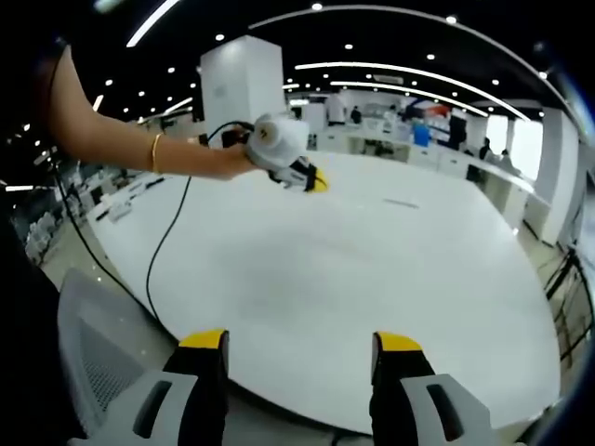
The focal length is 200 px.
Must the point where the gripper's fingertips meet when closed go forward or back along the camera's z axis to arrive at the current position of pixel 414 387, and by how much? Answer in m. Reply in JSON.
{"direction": "back", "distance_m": 0.081}

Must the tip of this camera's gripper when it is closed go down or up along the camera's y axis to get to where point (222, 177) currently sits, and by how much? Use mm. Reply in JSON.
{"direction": "up", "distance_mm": 150}

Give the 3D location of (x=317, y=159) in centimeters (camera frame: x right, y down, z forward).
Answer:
(10.4, -43.1, 100.6)

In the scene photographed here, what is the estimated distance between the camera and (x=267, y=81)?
6.862 feet

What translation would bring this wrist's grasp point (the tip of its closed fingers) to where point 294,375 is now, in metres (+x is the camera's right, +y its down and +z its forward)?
(-0.016, 0.108, 0.067)

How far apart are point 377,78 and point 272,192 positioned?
201.79 inches

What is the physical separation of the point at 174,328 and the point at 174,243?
250 millimetres

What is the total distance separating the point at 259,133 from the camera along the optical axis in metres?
0.21

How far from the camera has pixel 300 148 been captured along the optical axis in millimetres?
240

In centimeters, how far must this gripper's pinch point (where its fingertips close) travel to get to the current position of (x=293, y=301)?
16.7

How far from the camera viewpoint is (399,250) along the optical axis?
37.0 centimetres

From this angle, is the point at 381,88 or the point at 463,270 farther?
the point at 381,88

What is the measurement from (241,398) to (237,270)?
0.22 meters

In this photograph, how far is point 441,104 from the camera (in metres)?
3.12

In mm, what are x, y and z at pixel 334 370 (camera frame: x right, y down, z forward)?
(43, 159, 197)

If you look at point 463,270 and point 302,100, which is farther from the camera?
point 302,100

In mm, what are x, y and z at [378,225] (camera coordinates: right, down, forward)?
(195, -33, 451)

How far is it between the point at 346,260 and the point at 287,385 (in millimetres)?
239

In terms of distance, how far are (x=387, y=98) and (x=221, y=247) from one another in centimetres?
528.9

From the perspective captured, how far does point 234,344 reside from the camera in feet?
0.75

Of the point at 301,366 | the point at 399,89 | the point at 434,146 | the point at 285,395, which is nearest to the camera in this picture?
the point at 285,395

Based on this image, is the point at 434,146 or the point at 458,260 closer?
the point at 458,260

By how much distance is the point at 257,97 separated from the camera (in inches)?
82.00

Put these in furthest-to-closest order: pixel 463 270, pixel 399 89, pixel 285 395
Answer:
pixel 399 89, pixel 463 270, pixel 285 395

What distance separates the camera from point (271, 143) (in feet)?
0.71

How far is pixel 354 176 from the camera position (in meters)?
0.76

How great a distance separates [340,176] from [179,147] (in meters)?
0.64
